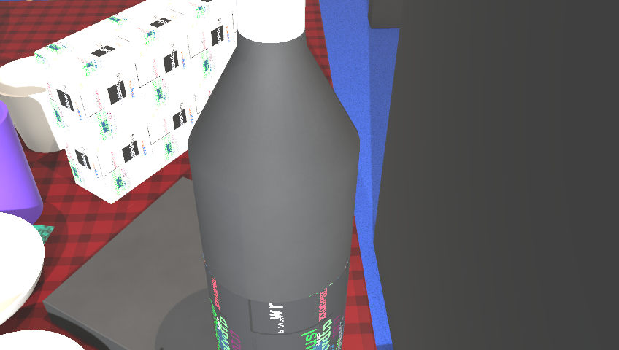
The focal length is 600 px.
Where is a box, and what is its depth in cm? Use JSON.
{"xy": [136, 87], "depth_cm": 56.8}
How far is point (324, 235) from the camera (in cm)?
30.1
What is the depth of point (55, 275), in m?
0.53
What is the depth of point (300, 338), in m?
0.35
